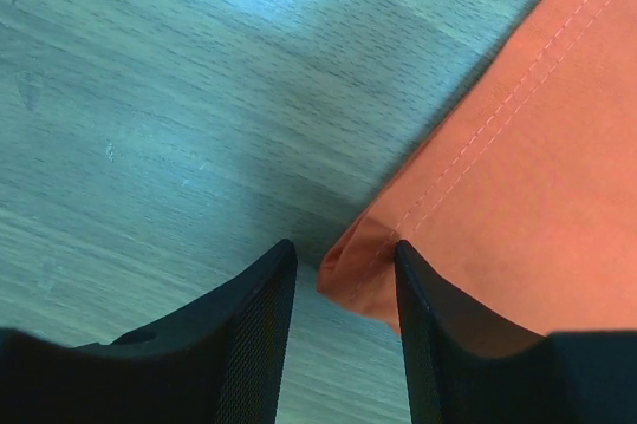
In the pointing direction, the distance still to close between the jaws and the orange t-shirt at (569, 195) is 15 mm.
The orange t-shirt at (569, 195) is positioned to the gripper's right.
